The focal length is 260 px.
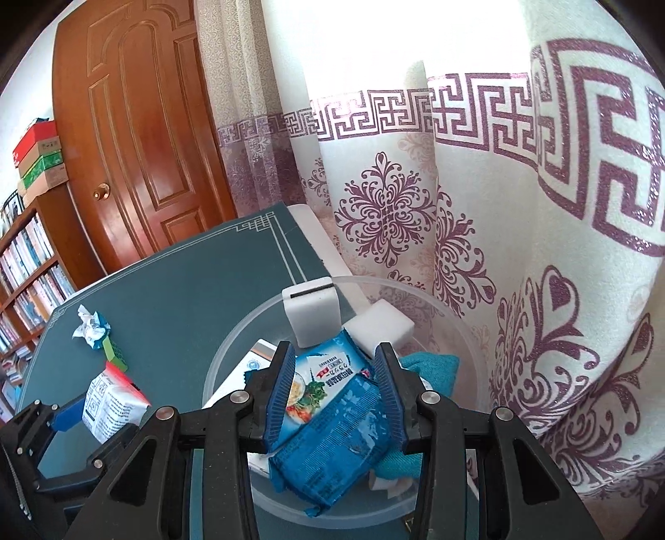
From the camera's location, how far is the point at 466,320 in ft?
0.638

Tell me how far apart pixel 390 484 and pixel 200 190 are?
1.063 metres

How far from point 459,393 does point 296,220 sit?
404mm

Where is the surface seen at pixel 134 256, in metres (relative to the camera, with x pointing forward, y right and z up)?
(0.884, -0.885, 0.113)

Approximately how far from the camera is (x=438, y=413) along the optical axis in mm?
68

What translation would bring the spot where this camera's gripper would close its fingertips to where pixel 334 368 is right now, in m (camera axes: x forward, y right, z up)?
(0.049, 0.000, -0.027)

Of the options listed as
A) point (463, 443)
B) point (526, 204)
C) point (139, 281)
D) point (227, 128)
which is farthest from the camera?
point (227, 128)

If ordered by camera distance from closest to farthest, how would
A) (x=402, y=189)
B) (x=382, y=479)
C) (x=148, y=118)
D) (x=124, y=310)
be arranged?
(x=382, y=479) < (x=402, y=189) < (x=124, y=310) < (x=148, y=118)

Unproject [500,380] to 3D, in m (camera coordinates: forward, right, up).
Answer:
(0.114, 0.095, -0.056)

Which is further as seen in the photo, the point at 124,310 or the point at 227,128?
the point at 227,128

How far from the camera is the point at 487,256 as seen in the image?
15.0cm

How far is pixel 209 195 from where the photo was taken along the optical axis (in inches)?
35.37

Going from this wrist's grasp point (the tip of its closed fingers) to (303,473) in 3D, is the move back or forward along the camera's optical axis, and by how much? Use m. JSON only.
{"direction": "back", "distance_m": 0.019}

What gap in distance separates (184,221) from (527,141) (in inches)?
43.46

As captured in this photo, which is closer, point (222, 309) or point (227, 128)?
point (222, 309)

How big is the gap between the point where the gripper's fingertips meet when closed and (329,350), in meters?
0.063

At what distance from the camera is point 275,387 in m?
0.086

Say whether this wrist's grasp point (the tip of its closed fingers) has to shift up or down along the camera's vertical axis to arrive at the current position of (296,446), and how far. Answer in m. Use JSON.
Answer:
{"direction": "down", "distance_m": 0.058}

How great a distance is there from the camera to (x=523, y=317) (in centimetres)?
8.8

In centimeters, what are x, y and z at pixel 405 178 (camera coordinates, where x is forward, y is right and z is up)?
(26.6, 8.2, 11.7)

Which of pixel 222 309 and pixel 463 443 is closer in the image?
pixel 463 443

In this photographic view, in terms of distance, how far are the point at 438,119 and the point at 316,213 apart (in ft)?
1.223

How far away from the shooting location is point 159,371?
23.9cm

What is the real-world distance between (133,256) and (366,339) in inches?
45.49

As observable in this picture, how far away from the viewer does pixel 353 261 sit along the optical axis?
322 millimetres

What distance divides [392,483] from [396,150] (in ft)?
0.974

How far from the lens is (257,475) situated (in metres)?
0.130
